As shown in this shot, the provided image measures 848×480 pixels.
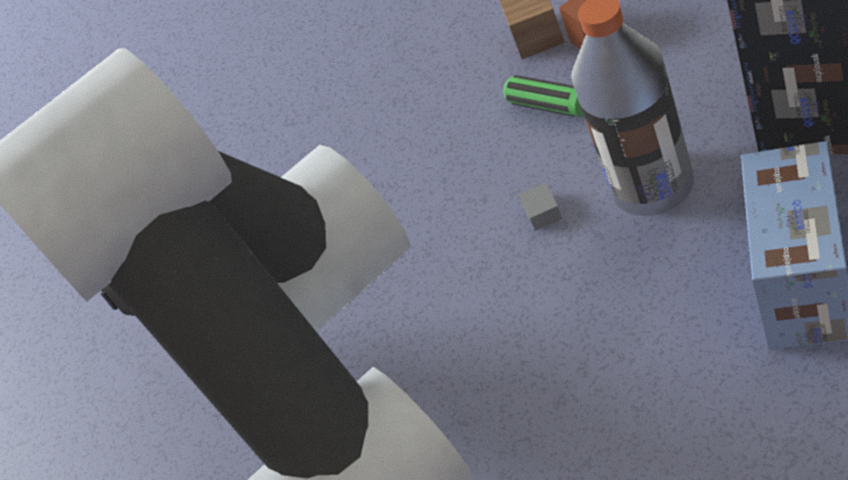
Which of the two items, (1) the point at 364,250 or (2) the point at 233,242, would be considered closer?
(2) the point at 233,242

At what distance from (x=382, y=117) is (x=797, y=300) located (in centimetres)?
47.7

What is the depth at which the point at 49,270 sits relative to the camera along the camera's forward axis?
120.0 cm

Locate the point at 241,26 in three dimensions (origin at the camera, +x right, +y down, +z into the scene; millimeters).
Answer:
(-198, -232, 1353)

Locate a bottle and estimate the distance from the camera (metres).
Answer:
(630,113), 0.908 metres

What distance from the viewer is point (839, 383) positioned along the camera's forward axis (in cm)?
84.3

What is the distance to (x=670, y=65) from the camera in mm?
1092

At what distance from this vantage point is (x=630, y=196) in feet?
3.21

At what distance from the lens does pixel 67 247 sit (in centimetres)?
59.7

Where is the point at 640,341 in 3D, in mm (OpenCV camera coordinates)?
(160, 75, 919)

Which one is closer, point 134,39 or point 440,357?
point 440,357

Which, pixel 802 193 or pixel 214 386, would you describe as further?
pixel 802 193

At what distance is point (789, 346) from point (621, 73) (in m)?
0.23

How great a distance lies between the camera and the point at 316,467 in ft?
2.21

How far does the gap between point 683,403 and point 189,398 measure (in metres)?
0.41

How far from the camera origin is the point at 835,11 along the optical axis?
0.86 metres

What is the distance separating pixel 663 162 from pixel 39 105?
0.76 meters

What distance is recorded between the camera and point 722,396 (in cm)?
86.7

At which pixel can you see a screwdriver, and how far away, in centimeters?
(542, 95), 109.0 centimeters
